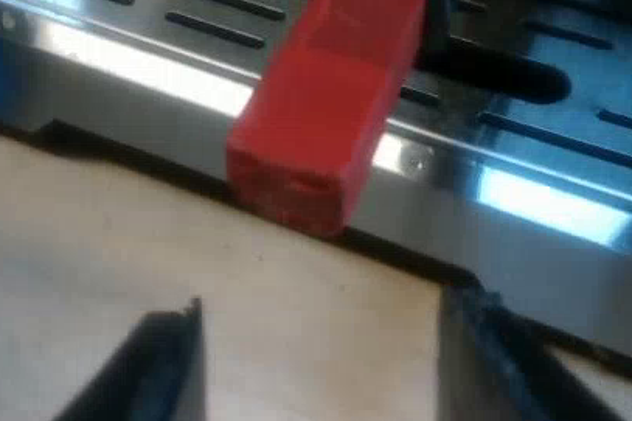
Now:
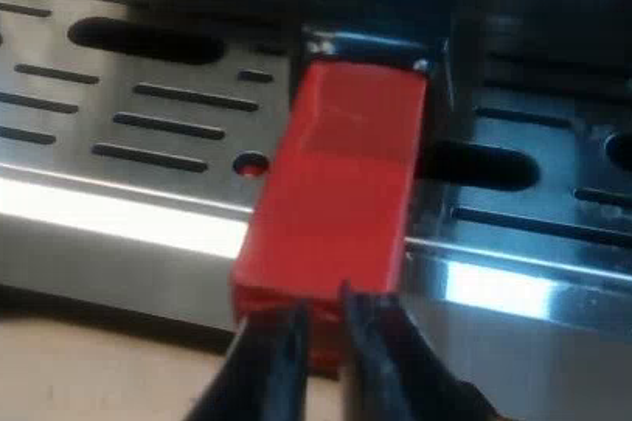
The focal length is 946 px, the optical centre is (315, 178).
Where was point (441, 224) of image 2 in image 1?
[464, 125]
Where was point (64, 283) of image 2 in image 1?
[126, 132]
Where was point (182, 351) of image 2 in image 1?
[226, 208]
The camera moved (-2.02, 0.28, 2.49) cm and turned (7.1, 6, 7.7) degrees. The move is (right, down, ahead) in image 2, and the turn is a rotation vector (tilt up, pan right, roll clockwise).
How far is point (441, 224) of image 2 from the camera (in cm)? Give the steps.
In image 1: (464, 125)
Lens distortion: small
Corrected for the turn = (464, 125) rotated by (-7.1, -6, -7.7) degrees = (363, 229)
Parallax in x = 363 − 441 = -78 px
Pixels from centre = 363 − 315 = 48 px
Depth = (focal length × move right − pixels from centre × move ahead) / parallax = (946 × (-2.02) − 48 × 2.49) / (-78) = (-1910.92 − 119.52) / (-78) = -2030.44 / (-78) = 26.0 cm
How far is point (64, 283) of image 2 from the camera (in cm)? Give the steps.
In image 1: (126, 132)
Lens distortion: small
Corrected for the turn = (126, 132) rotated by (-7.1, -6, -7.7) degrees = (23, 283)
Parallax in x = 23 − 64 = -41 px
Pixels from centre = 23 − 315 = -292 px
Depth = (focal length × move right − pixels from centre × move ahead) / parallax = (946 × (-2.02) − (-292) × 2.49) / (-41) = (-1910.92 − (-727.08)) / (-41) = -1183.84 / (-41) = 28.9 cm
